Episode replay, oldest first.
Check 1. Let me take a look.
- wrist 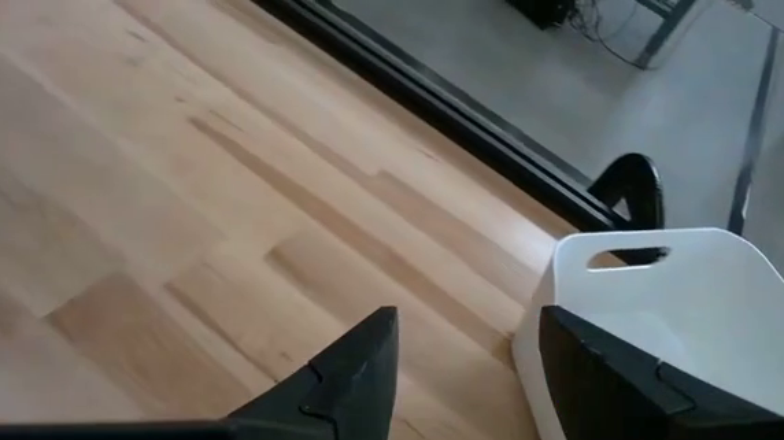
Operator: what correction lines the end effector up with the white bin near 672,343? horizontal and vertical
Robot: right 15.1 cm, down 11.2 cm
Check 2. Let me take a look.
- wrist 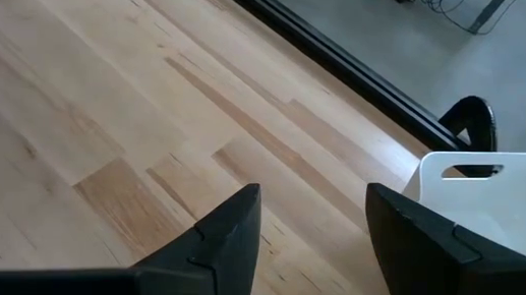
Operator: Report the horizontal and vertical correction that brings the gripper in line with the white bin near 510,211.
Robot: right 19.0 cm, down 10.9 cm
